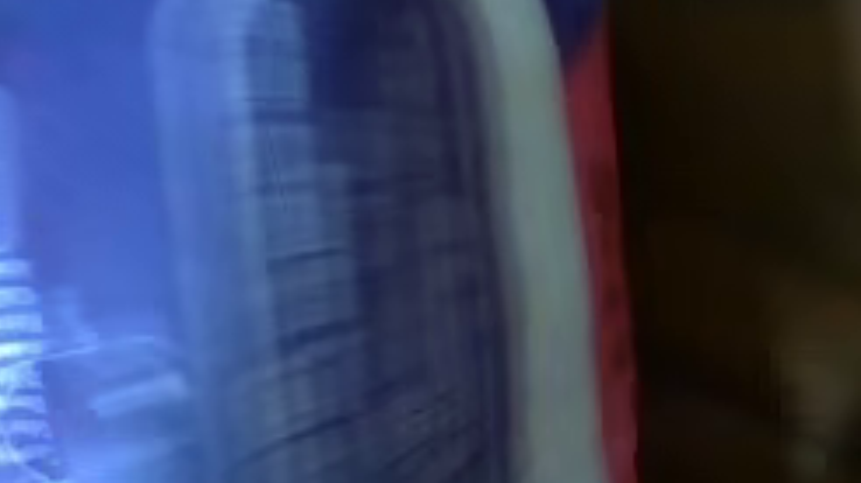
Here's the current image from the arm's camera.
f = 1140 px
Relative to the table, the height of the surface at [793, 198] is zero inches.
